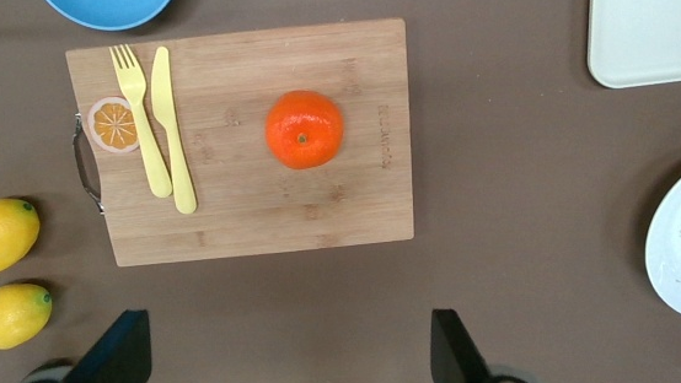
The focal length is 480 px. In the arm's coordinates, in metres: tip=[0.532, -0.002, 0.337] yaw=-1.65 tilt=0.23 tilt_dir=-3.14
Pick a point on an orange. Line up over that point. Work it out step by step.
Orange: pixel (303, 122)
Going straight down, the gripper lands at: (303, 115)
Offset right in the image ≈ -0.001 m
Offset up in the image ≈ -0.005 m
Image right, in the arm's axes = (cos(yaw), sin(yaw)) = (cos(-1.65), sin(-1.65)) = (-0.079, -0.997)
Image up, in the arm's axes = (-sin(yaw), cos(yaw)) = (0.997, -0.079)
Move = offset right · image right + offset up · image up = -0.001 · (-0.079, -0.997) + (-0.005) · (0.997, -0.079) = (-0.005, 0.001) m
Target = tip + move = (0.532, -0.002) + (-0.005, 0.001) = (0.527, -0.001) m
Distance to move = √((-0.005)² + 0.001²) = 0.005 m
Lined up to begin with (within 0.02 m)? 0.005 < 0.02, so yes
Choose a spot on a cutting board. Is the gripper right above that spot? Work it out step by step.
Cutting board: pixel (259, 205)
Going straight down, the gripper lands at: (303, 115)
Offset right in the image ≈ -0.051 m
Offset up in the image ≈ -0.111 m
Image right, in the arm's axes = (cos(yaw), sin(yaw)) = (cos(-1.65), sin(-1.65)) = (-0.079, -0.997)
Image up, in the arm's axes = (-sin(yaw), cos(yaw)) = (0.997, -0.079)
Move = offset right · image right + offset up · image up = -0.051 · (-0.079, -0.997) + (-0.111) · (0.997, -0.079) = (-0.107, 0.060) m
Target = tip + move = (0.532, -0.002) + (-0.107, 0.060) = (0.425, 0.058) m
Distance to move = √((-0.107)² + 0.060²) = 0.123 m
Lined up (within 0.02 m)? 0.123 ≥ 0.02, so no
